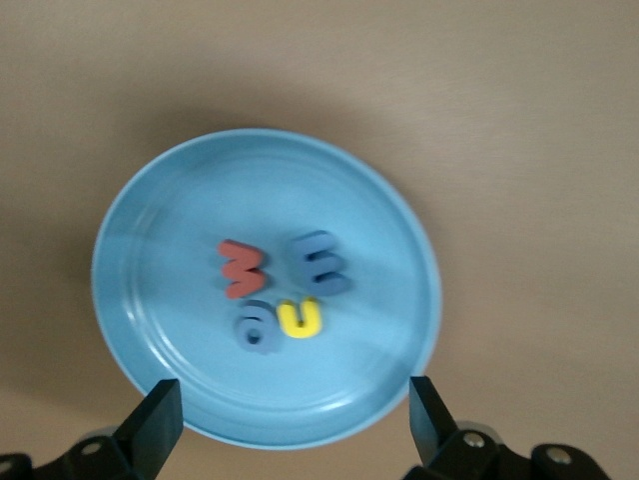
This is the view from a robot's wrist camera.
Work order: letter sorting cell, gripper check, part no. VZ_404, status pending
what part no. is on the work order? VZ_404
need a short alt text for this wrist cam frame Foam letters on a blue plate
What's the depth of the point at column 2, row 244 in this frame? Roughly 0.243 m.
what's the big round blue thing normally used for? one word Eating
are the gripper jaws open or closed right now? Open, spread apart
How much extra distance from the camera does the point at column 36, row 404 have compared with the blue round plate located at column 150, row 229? Roughly 0.054 m.
